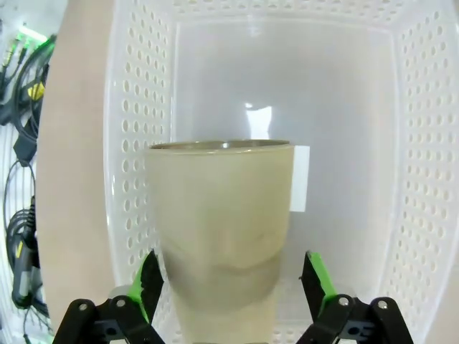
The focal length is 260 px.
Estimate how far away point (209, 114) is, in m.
0.21
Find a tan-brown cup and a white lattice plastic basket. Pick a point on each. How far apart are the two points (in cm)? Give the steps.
Tan-brown cup: at (220, 193), depth: about 10.9 cm
White lattice plastic basket: at (349, 79), depth: about 19.7 cm
Offset across the image: about 14.1 cm
Depth offset = 19.7 - 10.9 = 8.8 cm
Distance = sqrt(offset across the image^2 + depth offset^2) = sqrt(14.1^2 + 8.8^2) = 16.6 cm
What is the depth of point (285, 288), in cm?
20.8
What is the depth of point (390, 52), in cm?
19.0
